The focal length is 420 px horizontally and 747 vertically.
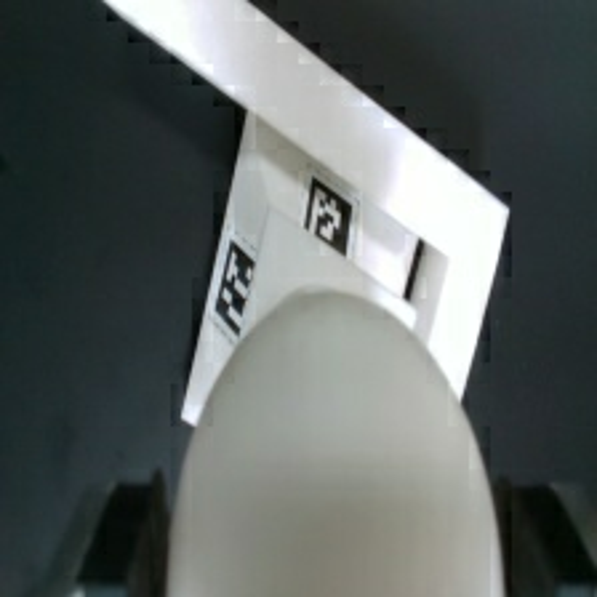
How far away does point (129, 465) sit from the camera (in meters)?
0.205

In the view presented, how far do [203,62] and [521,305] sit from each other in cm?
16.8

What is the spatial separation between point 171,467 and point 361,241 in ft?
0.363

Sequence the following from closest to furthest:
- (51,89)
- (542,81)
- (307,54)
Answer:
1. (307,54)
2. (51,89)
3. (542,81)

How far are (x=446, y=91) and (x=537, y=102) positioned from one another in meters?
0.046

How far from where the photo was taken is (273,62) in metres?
0.162

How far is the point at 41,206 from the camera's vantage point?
0.621ft

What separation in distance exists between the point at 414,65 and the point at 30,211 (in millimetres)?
179

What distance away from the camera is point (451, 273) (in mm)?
184

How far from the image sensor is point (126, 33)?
0.608ft

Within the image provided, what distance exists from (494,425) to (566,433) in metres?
0.041

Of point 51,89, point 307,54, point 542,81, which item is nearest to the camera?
point 307,54

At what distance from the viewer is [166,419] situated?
0.670 ft

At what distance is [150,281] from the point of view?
0.646 ft

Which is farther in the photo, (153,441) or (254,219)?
(153,441)

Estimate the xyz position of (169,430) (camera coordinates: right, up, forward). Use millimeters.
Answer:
(-65, -37, 205)

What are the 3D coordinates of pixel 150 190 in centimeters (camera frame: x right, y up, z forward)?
(-7.0, 2.7, 19.3)

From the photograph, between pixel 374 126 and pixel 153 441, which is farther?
pixel 153 441

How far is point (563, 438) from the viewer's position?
8.89 inches

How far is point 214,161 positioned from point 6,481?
0.430 ft

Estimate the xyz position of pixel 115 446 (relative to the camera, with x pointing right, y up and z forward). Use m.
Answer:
(-0.090, -0.041, 0.203)

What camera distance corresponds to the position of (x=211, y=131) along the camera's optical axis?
0.193m
